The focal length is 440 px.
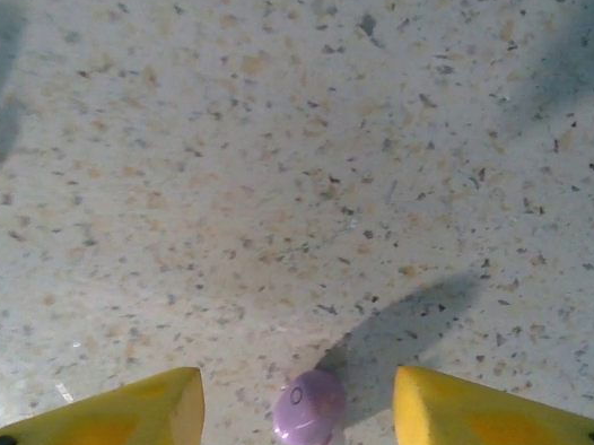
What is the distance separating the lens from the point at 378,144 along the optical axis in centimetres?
10.2

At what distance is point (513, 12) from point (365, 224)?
0.055 m

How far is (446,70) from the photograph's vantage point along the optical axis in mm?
96

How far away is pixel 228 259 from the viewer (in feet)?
0.371

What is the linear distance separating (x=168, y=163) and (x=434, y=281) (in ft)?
0.235

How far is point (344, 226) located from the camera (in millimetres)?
108

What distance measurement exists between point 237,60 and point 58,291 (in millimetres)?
79

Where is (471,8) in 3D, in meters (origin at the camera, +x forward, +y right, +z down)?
(0.093, 0.036, -0.045)

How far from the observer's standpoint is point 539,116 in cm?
9.7

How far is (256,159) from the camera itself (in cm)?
10.5

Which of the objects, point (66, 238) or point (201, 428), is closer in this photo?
point (201, 428)

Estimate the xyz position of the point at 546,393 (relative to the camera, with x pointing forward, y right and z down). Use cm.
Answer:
(11.6, 6.5, 4.5)

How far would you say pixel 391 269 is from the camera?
4.33 inches

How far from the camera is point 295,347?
118 mm

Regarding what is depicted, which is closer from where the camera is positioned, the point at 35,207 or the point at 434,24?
the point at 434,24

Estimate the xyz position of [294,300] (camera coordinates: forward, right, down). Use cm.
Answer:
(11.5, -0.1, 2.0)

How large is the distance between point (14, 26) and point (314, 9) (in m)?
0.070

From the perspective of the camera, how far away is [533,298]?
10.9 cm

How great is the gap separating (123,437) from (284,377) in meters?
0.061
